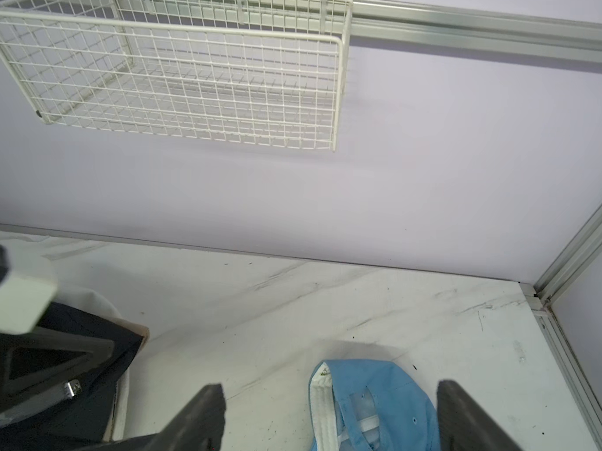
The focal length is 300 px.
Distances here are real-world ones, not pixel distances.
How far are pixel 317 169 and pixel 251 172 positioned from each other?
4.30 inches

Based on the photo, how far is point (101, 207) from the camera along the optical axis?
594mm

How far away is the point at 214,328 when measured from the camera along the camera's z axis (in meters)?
0.480

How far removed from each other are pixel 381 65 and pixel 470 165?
19.6 cm

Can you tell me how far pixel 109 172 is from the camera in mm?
535

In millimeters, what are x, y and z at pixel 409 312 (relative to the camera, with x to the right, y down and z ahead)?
(191, 142, 498)

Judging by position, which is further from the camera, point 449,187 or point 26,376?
point 449,187

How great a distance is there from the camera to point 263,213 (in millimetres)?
545

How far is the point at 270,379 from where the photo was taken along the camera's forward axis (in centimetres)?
42.5

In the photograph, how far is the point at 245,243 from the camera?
23.57 inches

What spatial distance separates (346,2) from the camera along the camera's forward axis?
12.12 inches

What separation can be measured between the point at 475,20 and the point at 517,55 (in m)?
0.075

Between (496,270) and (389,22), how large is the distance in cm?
47.4

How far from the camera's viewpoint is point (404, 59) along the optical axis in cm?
35.0

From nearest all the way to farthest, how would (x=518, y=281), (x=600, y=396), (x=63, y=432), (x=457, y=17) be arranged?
1. (x=457, y=17)
2. (x=63, y=432)
3. (x=600, y=396)
4. (x=518, y=281)

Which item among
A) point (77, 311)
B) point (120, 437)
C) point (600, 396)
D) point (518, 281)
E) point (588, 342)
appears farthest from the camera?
point (518, 281)

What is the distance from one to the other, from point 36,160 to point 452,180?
69.2 cm

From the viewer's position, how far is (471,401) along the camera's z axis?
7.6 centimetres

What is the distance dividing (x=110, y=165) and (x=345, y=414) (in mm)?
516

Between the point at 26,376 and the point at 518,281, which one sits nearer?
the point at 26,376

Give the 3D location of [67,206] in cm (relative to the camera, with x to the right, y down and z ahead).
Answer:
(-44.1, -3.3, 60.5)

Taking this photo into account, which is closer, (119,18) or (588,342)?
(119,18)

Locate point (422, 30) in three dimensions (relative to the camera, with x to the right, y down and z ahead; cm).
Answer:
(13.5, -20.0, 31.4)
